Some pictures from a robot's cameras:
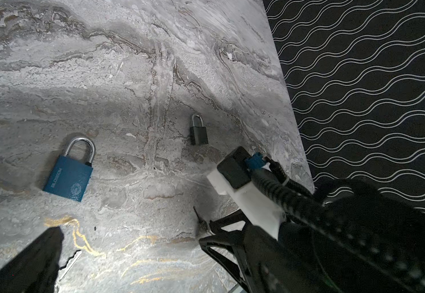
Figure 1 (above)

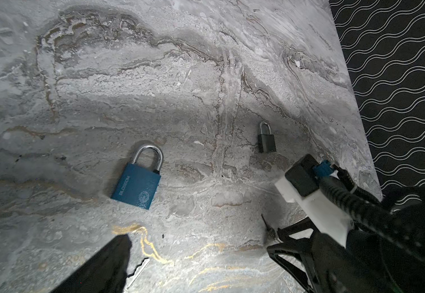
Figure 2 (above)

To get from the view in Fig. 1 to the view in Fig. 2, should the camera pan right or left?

Left.

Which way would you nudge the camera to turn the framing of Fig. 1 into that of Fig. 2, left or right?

Left.

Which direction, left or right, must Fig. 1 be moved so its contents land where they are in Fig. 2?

Right.

